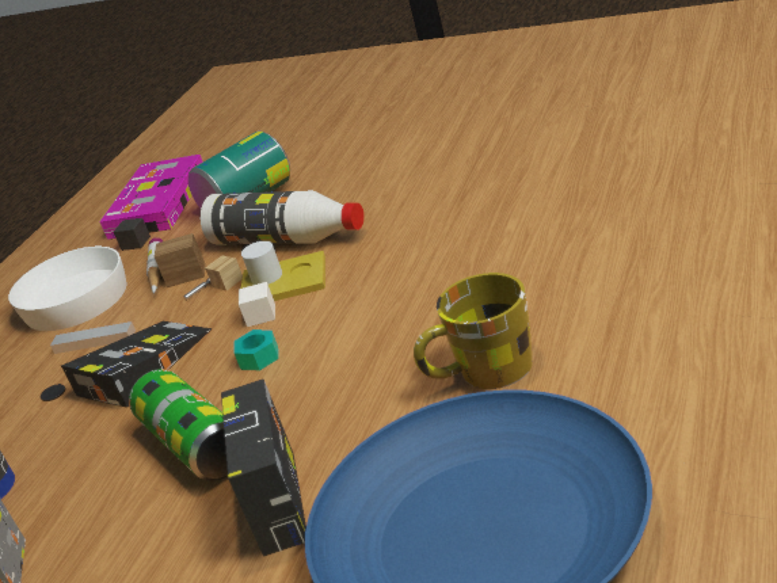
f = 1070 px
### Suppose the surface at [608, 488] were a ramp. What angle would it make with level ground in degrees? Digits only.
25

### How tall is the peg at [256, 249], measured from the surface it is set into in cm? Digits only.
3

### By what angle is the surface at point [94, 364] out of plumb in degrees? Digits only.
74

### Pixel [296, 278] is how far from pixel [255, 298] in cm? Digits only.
7

